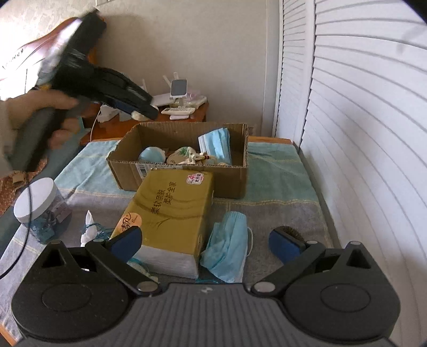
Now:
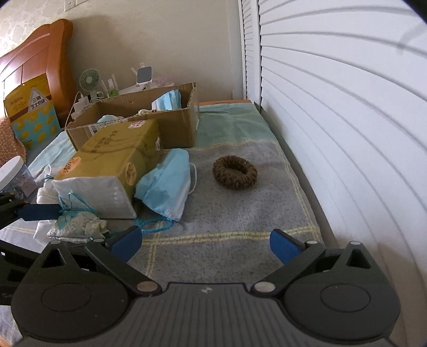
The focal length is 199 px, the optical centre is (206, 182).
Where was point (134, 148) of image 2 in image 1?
[200, 217]
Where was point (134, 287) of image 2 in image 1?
on the gripper
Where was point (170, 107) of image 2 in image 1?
[221, 151]
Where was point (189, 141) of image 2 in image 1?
[241, 194]
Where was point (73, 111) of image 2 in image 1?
[100, 114]
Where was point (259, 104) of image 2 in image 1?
[299, 145]
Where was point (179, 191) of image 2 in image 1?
[241, 261]
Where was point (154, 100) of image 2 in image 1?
[200, 135]
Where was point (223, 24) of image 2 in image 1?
[261, 42]
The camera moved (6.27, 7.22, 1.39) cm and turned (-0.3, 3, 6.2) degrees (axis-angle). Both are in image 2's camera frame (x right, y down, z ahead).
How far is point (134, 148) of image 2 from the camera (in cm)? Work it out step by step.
Same point in image 1: (200, 217)
Lens distortion: too large to triangulate
Estimated depth ≈ 19.5 cm
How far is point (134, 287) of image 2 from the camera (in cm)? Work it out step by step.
Same point in image 1: it moves with the camera, so can't triangulate
Estimated depth ≈ 5.5 cm
